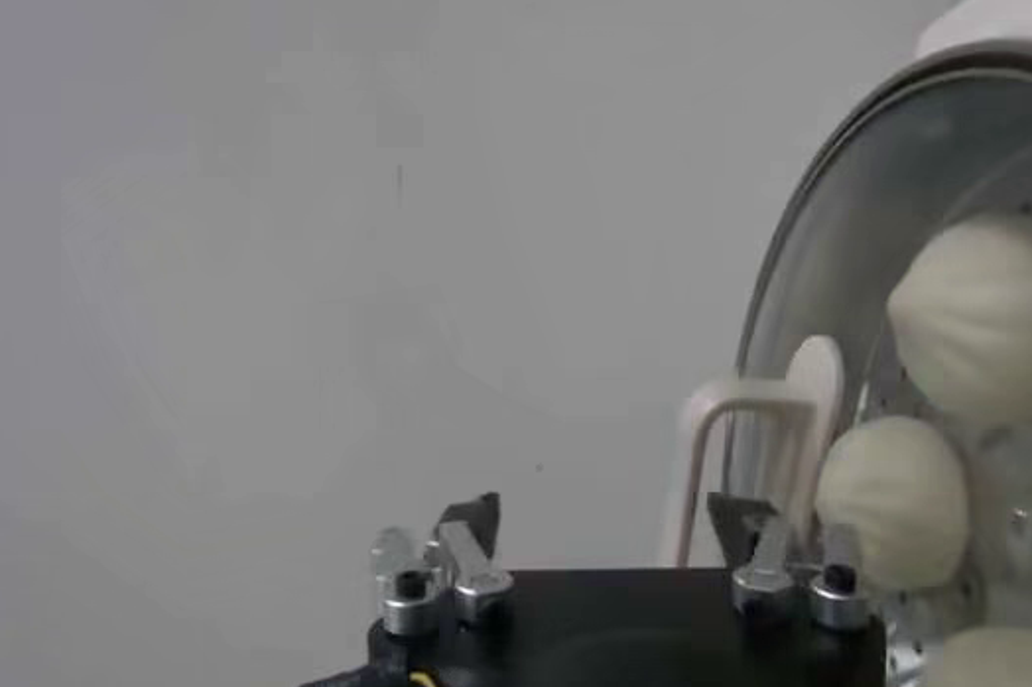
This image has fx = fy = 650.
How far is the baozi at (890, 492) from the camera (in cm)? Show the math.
Physical size ≈ 7.5 cm
Endpoints: (885, 418), (897, 589)
Size in pixels = √((897 − 885)² + (589 − 418)²) = 171 px
Depth = focal length × physical size ÷ size in pixels = 650 × 7.5 ÷ 171 = 28.5 cm
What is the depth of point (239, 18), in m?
0.509
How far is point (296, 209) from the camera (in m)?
0.516
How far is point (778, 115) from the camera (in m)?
0.534
